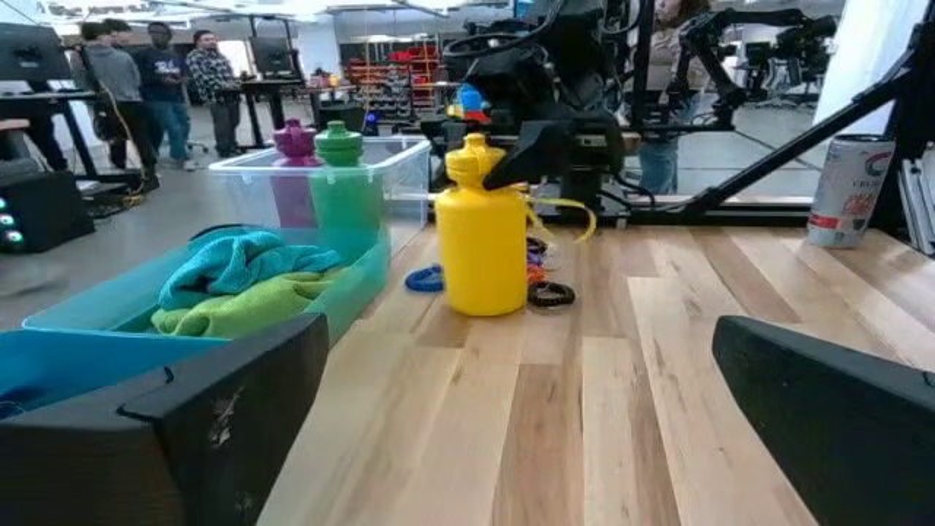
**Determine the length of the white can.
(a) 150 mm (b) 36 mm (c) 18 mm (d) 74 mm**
a

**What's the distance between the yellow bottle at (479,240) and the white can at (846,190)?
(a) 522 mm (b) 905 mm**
a

